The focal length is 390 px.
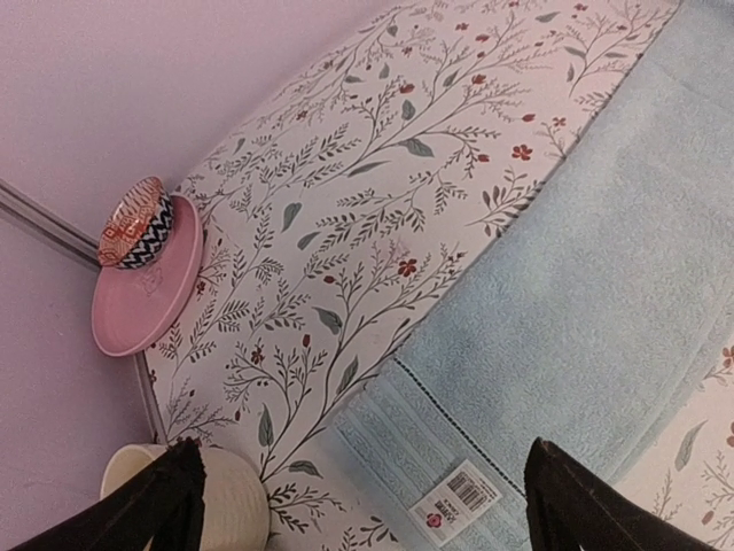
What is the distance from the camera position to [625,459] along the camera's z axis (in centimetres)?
16.5

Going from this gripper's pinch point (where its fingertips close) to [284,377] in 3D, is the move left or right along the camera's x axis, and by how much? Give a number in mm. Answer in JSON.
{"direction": "left", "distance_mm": 59}

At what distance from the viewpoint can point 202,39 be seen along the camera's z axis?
0.393 metres

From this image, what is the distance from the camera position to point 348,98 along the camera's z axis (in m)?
0.399

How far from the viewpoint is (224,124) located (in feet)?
1.593

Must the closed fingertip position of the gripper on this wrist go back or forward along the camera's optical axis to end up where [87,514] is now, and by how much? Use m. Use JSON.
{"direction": "back", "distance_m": 0.041}

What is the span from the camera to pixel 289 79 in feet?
1.559

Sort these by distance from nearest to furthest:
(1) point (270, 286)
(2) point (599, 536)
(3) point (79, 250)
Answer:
(2) point (599, 536) → (1) point (270, 286) → (3) point (79, 250)

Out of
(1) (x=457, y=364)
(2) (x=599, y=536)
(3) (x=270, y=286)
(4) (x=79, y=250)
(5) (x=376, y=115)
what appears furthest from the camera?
(4) (x=79, y=250)

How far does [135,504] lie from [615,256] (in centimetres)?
26.5

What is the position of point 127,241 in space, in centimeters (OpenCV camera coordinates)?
(-26.4, -3.2, 38.4)

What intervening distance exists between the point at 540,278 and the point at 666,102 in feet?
0.652

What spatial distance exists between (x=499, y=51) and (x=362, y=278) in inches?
10.60

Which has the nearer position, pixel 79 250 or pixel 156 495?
pixel 156 495

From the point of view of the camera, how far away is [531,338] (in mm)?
220

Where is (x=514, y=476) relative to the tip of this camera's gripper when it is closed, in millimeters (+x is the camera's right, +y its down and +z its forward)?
(85, 65, 96)

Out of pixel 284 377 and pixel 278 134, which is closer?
pixel 284 377

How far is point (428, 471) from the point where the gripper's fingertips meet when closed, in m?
0.142

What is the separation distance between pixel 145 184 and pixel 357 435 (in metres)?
0.367

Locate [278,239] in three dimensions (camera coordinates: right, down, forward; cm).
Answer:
(-7.7, -2.8, 34.8)

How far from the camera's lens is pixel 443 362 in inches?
9.35

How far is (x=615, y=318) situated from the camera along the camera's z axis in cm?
20.1

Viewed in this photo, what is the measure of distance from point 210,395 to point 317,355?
0.110 metres

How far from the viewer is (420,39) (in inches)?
15.67

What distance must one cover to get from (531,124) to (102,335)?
49.1cm

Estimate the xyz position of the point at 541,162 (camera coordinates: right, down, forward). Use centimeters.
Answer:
(13.4, -8.1, 26.6)

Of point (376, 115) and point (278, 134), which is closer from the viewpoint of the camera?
point (376, 115)
